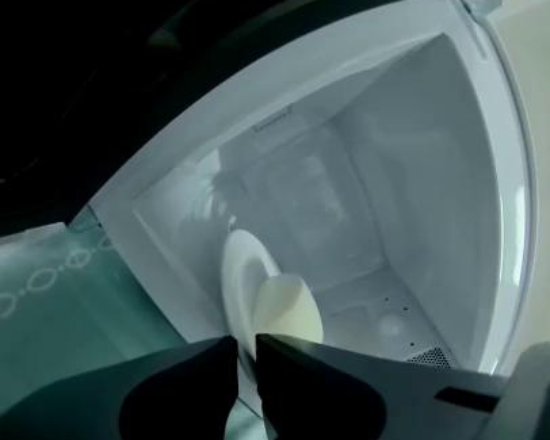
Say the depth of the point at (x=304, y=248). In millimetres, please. 367 millimetres.
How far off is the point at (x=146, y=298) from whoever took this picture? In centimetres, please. 12.3 centimetres.
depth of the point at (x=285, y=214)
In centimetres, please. 35.4 centimetres.
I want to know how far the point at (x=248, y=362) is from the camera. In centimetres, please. 9.5 centimetres.
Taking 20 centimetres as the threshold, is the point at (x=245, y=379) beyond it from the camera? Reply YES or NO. NO.
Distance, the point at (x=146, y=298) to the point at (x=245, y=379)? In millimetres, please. 90 millimetres.
